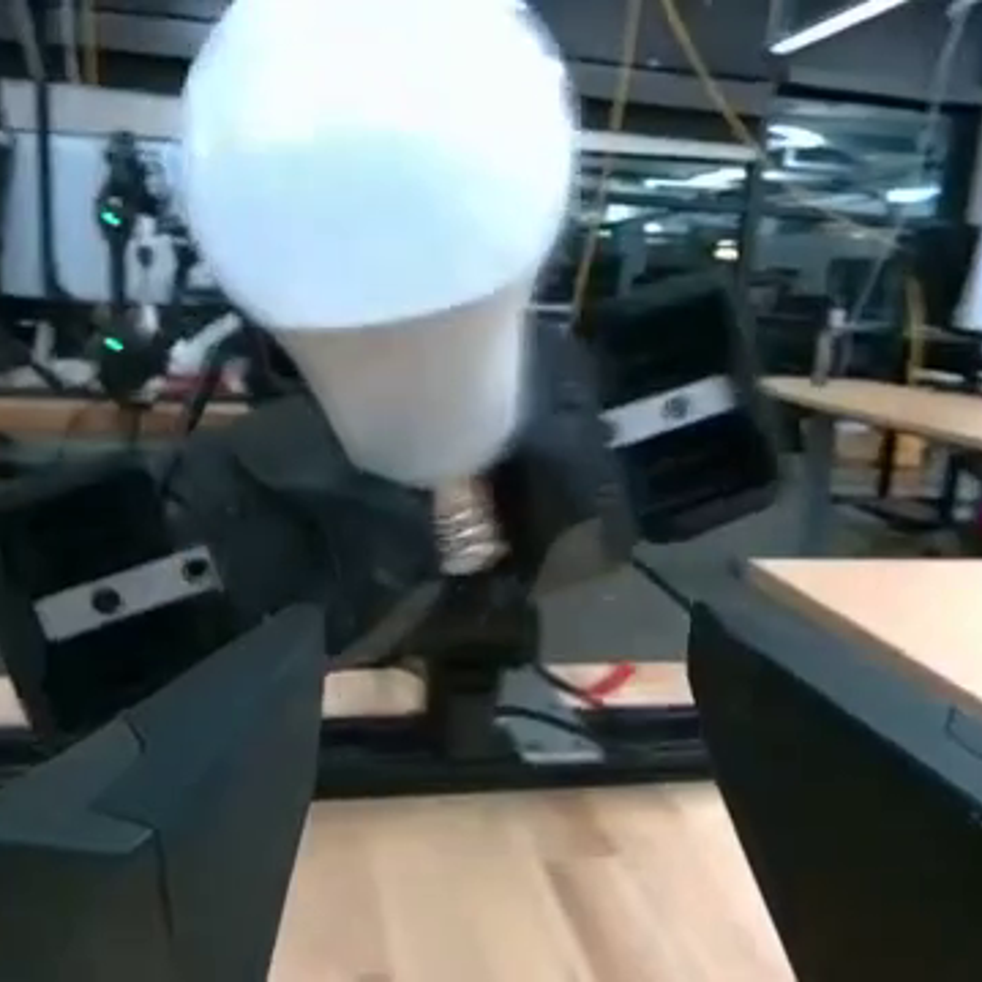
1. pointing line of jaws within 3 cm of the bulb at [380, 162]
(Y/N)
N
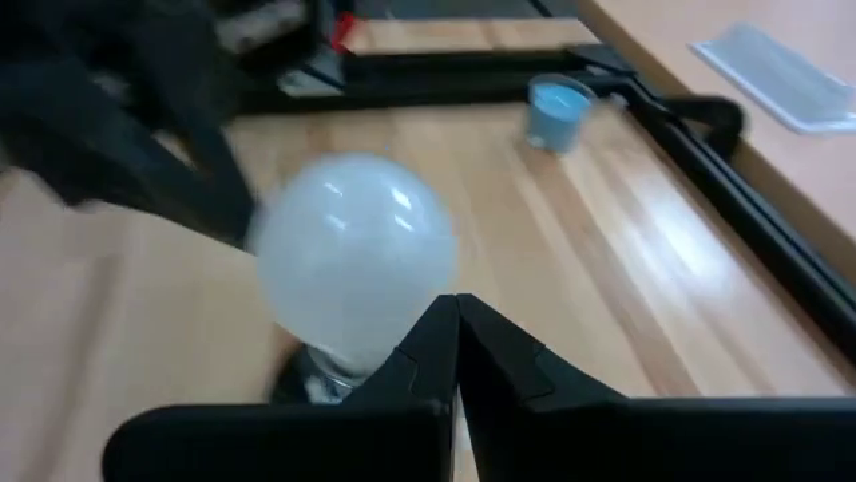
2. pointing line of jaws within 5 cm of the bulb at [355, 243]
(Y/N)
Y
